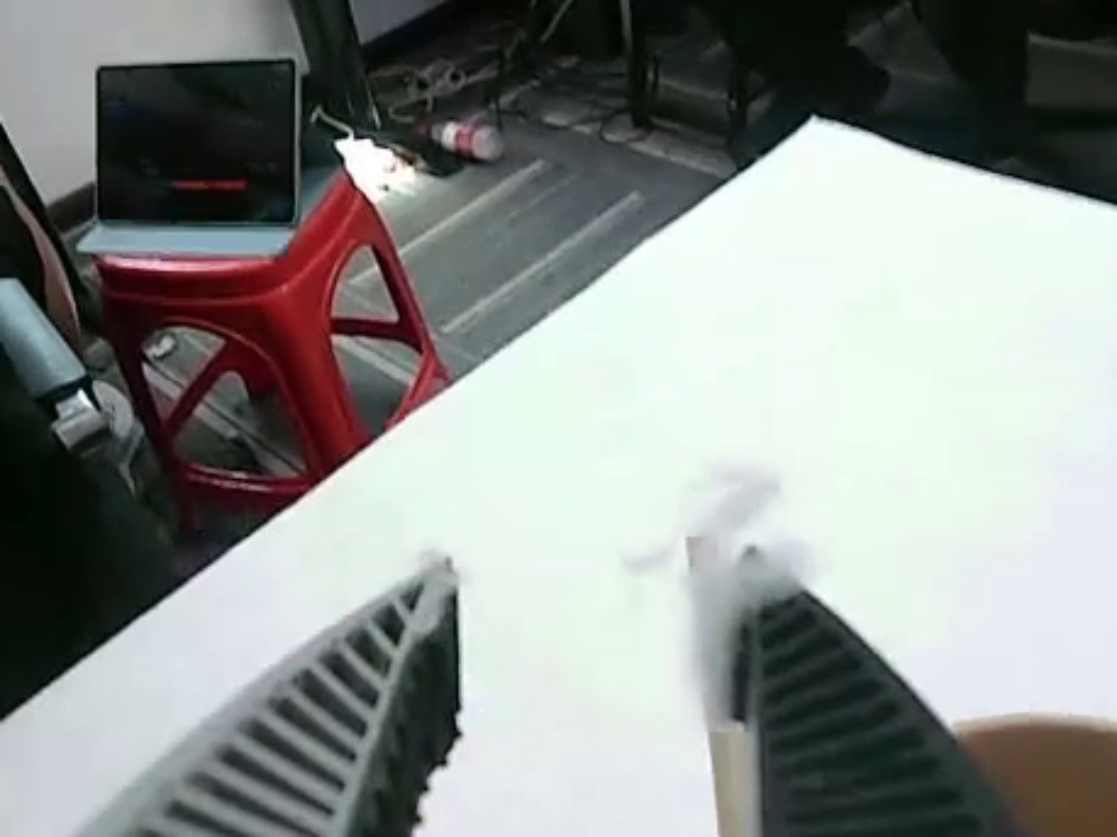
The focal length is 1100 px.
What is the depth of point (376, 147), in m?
2.32
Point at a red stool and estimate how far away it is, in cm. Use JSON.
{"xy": [269, 318], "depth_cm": 124.3}
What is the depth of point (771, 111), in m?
2.05
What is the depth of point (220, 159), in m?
1.27
